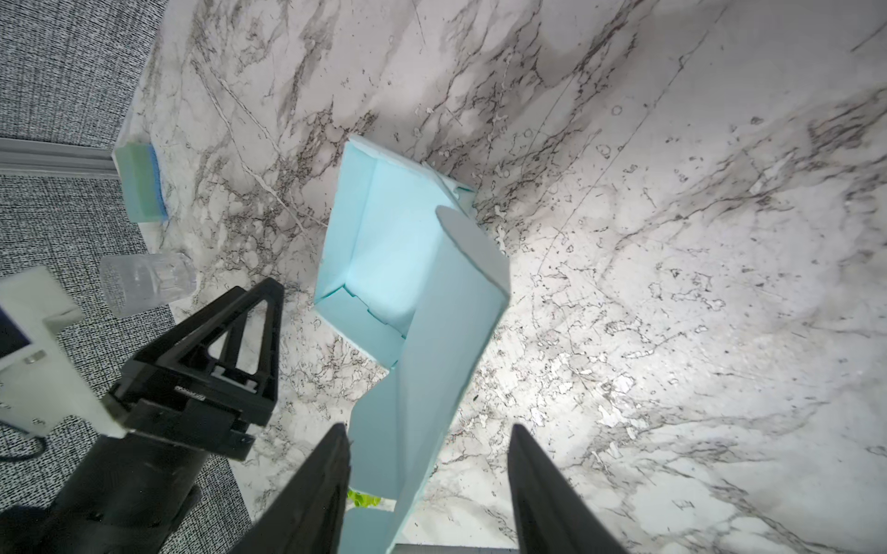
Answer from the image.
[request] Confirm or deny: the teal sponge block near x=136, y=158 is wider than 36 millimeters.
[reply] Yes
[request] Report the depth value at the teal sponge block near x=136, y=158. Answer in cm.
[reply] Depth: 47.2 centimeters.
